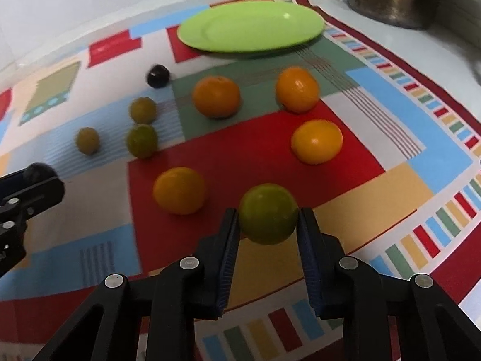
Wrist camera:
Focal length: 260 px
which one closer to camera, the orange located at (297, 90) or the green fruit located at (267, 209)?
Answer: The green fruit
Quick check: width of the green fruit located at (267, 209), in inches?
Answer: Approximately 1.0 inches
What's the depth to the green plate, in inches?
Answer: Approximately 14.7 inches
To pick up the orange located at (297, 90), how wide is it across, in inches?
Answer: Approximately 1.6 inches
